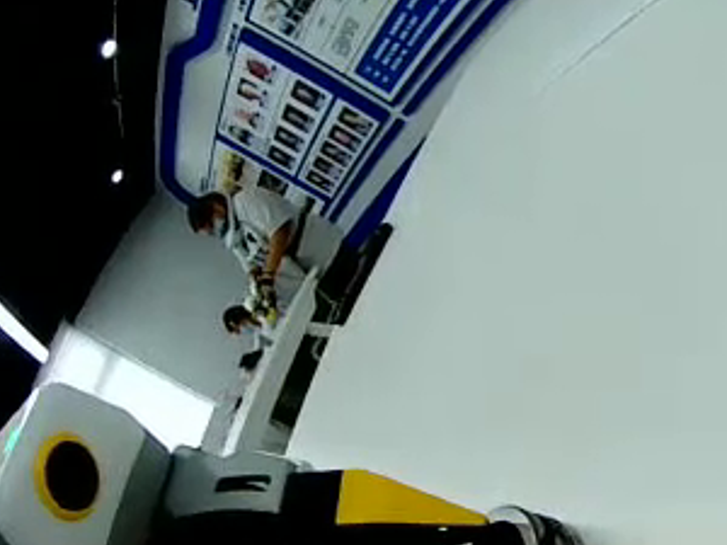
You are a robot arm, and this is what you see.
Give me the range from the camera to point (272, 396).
Close to 197.8 cm.

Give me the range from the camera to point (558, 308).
Close to 20.4 cm.

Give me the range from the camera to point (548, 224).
Close to 25.7 cm.

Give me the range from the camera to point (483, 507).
Close to 17.9 cm.

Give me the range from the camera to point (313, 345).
Close to 219.9 cm.

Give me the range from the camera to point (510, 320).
Close to 24.1 cm.

